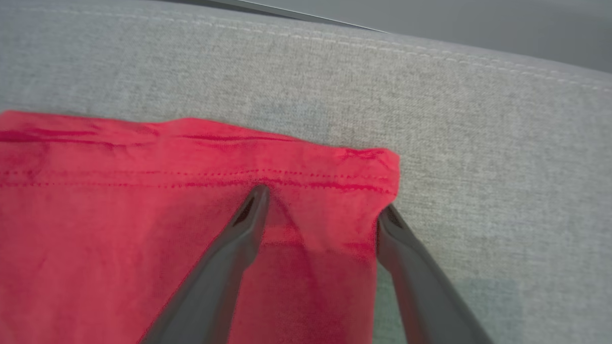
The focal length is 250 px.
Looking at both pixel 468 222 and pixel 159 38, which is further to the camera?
pixel 159 38

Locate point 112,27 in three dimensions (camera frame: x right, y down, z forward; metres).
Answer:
(-0.112, -0.084, 0.138)

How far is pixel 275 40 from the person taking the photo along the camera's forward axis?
135mm

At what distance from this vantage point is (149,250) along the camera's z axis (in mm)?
106

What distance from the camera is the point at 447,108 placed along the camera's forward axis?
0.125 metres

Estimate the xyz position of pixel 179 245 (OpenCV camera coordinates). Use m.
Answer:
(-0.055, 0.032, 0.107)

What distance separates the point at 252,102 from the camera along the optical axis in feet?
0.414

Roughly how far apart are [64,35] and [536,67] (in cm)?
26.9

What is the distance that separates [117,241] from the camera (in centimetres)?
10.7

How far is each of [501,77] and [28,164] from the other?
0.797 feet

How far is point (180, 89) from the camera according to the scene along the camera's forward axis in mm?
128

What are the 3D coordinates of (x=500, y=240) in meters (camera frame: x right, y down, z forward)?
(0.090, 0.032, 0.112)

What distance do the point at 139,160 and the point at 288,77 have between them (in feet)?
0.270

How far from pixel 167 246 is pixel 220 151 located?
4.7 cm

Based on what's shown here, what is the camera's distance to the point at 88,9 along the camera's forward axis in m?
0.138

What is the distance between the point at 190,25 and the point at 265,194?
0.364 feet

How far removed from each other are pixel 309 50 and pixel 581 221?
6.32 inches

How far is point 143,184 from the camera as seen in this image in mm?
111

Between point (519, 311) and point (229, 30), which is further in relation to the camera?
point (229, 30)

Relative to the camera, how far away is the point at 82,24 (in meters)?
0.138
